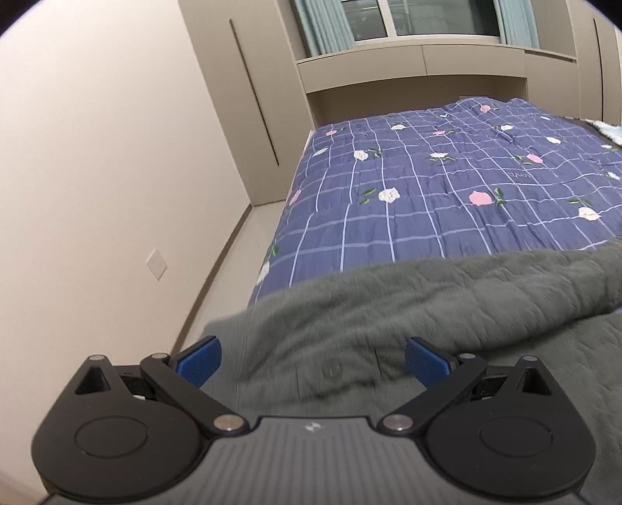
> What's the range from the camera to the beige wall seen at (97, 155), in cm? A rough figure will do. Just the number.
73
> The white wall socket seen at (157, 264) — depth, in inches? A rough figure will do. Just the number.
40
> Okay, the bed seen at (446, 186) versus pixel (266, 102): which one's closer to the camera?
bed seen at (446, 186)
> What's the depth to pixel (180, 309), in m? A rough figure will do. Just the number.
1.12
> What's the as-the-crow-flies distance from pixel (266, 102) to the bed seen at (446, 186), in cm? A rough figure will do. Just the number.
135
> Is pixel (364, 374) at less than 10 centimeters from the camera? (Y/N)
N.
